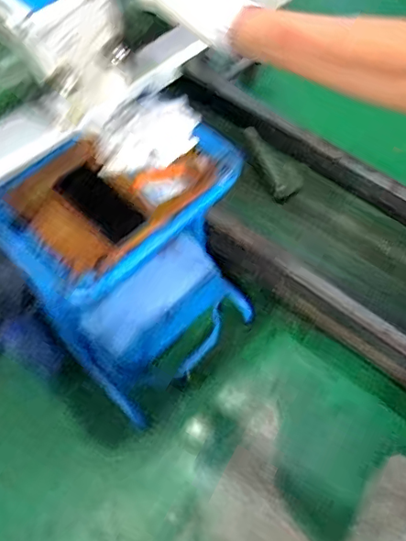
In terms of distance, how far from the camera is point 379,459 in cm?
125.4

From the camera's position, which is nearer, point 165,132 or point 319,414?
point 165,132

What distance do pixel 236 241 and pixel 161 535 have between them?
64.0 cm

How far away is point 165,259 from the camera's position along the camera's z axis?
1.227 metres

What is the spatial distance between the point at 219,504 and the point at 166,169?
75.7 cm

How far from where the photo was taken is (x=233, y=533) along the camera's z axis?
1188 millimetres

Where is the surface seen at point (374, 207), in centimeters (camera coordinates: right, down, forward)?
(44.4, -16.4, 132.3)

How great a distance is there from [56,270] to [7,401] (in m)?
0.525

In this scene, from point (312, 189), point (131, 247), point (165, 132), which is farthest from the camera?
point (312, 189)

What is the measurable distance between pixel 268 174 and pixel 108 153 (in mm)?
579

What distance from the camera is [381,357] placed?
1.246 metres

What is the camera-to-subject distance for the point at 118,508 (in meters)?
1.198

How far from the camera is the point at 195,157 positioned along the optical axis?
88.4 cm

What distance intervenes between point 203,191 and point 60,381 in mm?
619

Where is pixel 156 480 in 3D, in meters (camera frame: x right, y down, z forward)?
(-0.096, 0.442, 1.213)

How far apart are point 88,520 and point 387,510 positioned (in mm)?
640

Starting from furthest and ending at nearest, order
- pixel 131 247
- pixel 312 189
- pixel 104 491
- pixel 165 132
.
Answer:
pixel 312 189 > pixel 104 491 > pixel 165 132 > pixel 131 247

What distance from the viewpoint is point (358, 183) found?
133.3 cm

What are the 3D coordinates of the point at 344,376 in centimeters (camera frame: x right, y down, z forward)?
(34.8, 25.4, 131.1)

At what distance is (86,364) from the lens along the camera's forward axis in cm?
120.2

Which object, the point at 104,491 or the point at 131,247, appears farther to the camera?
the point at 104,491

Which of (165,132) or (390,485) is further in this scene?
(390,485)

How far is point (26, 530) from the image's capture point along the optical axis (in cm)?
118.2
